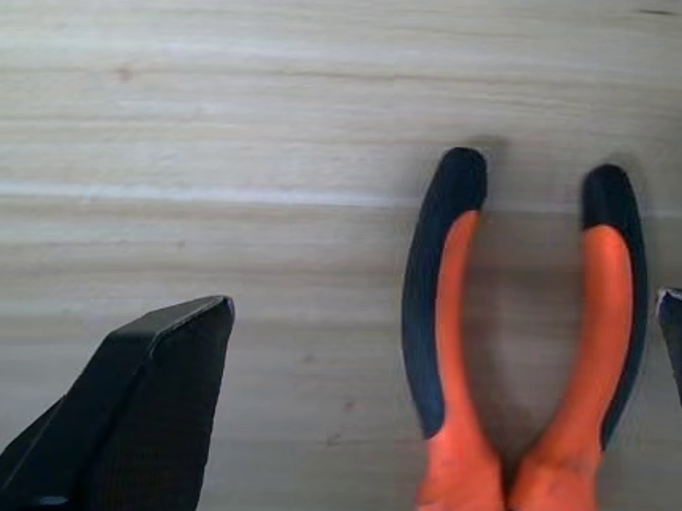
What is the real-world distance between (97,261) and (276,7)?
8.6 cm

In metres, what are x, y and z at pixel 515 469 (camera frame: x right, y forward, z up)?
(0.044, 0.152, -0.054)

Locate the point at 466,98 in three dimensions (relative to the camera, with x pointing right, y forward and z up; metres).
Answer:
(0.034, 0.168, 0.043)

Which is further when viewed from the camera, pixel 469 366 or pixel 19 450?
pixel 469 366

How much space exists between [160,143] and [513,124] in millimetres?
96

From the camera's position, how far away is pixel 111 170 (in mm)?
174

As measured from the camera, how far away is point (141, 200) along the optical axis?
0.564ft

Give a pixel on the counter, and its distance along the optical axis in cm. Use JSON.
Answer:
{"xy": [206, 84], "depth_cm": 17.5}

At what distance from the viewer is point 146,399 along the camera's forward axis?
2.78 inches

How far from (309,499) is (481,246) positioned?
0.260 ft

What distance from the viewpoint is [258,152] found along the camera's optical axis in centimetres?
17.1

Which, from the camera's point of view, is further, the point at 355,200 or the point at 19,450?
the point at 355,200

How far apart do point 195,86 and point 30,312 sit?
0.075 meters

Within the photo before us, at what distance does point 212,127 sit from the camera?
0.173 m

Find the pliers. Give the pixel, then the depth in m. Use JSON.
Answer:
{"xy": [572, 437], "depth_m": 0.141}

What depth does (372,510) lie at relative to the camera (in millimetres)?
157

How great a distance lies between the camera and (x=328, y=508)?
0.157 meters

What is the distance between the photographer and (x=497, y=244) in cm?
16.1
